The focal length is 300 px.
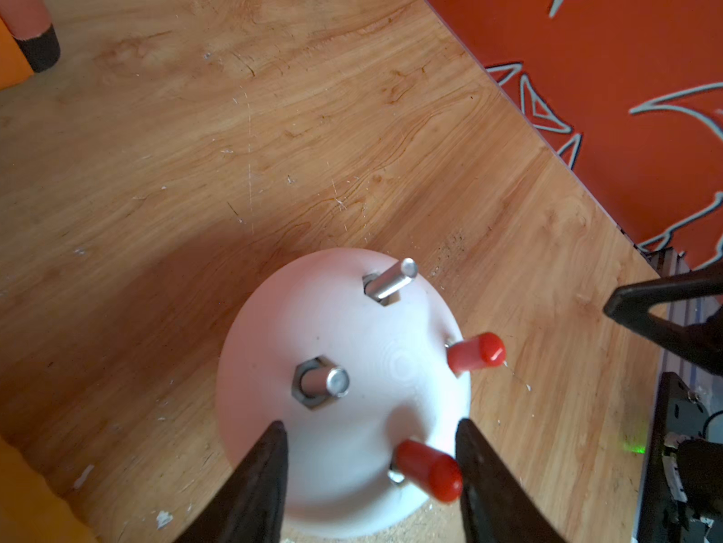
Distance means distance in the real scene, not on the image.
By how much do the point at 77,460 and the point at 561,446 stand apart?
1.123 ft

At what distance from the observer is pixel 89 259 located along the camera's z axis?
179mm

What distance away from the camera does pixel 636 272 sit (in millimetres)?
402

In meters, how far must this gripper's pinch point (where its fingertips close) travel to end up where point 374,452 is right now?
0.009

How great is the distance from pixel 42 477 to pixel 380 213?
0.25 m

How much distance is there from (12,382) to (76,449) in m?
0.04

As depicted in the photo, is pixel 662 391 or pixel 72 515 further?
pixel 662 391

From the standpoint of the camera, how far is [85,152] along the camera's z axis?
19.5 cm

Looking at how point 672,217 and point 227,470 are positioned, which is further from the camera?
point 672,217

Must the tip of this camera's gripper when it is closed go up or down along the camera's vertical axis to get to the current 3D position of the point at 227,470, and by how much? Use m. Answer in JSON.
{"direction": "down", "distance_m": 0.057}

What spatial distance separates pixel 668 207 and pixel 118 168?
66.6 centimetres

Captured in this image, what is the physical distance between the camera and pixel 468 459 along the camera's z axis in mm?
82

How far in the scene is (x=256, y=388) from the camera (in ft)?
0.35

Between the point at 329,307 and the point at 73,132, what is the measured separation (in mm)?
214

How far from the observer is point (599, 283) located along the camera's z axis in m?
0.36

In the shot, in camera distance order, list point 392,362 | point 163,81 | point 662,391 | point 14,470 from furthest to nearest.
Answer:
point 662,391 → point 163,81 → point 14,470 → point 392,362

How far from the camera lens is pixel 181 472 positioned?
0.551 feet

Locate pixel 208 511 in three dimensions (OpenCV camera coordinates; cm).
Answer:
(-3.2, 4.7, 6.7)

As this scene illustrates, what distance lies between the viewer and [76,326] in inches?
6.65

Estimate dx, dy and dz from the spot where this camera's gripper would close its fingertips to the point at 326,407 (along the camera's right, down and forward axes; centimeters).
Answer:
(-1.3, -0.7, 0.3)

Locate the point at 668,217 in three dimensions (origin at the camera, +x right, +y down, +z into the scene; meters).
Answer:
(0.469, -0.077, 0.451)

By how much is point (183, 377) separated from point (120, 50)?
0.741 ft

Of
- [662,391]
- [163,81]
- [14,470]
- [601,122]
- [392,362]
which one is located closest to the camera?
[392,362]

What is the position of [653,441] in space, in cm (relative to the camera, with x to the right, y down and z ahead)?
(30.6, 16.7, 31.5)

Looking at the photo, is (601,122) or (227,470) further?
(601,122)

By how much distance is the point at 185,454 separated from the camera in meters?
0.17

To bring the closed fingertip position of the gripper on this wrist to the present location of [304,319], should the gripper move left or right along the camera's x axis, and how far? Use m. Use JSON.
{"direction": "left", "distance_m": 0.022}
